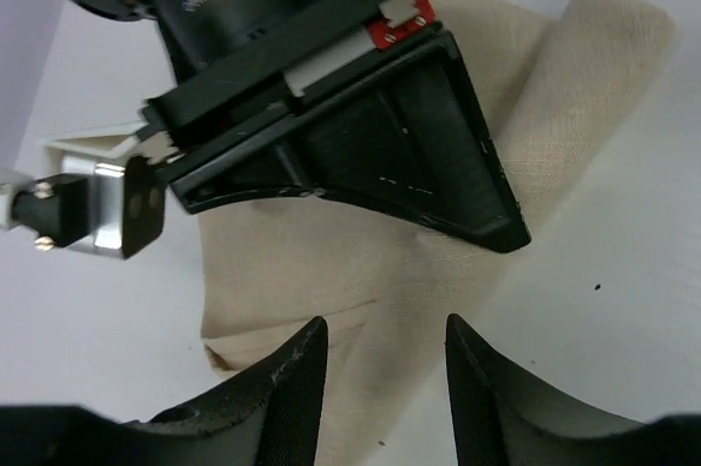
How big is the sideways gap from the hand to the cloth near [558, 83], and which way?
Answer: right 7.3 cm
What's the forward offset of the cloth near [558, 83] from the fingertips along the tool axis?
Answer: ~10.3 cm
